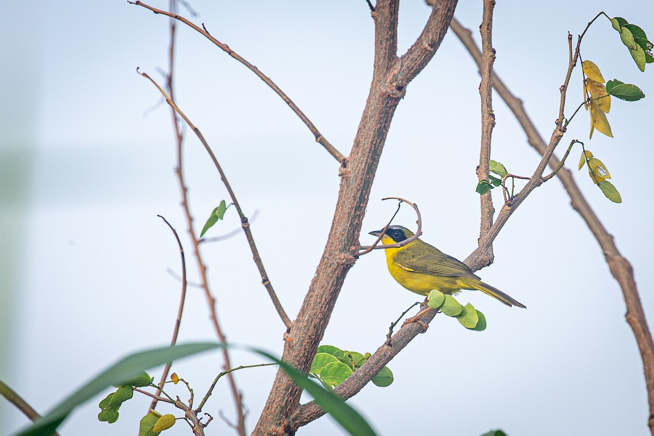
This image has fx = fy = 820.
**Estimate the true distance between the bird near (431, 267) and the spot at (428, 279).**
They're about 1.0 centimetres apart.

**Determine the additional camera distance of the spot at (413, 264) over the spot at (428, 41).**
Close to 27.9 centimetres.

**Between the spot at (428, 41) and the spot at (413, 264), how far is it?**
roughly 30.0 centimetres

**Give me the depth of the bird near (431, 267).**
Maybe 60.5 centimetres.

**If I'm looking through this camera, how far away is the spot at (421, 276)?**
Depth: 60.9 centimetres.

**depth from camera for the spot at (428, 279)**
That's 60.1 centimetres.

